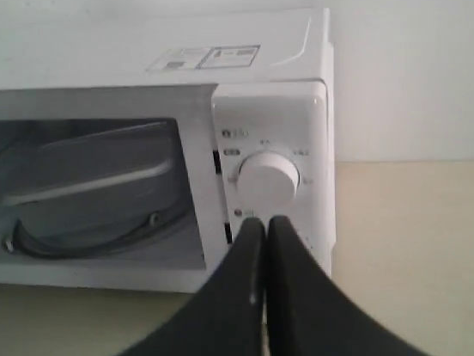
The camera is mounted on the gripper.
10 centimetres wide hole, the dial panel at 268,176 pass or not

Yes.

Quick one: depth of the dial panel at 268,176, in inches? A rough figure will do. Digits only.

12

